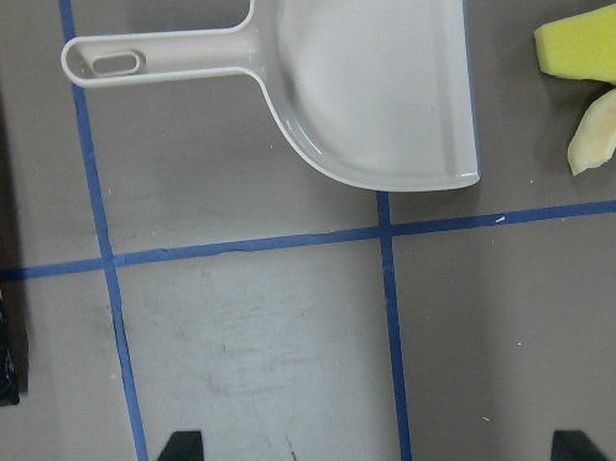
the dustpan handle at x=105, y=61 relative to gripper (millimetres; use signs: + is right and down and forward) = -171, -144, 257
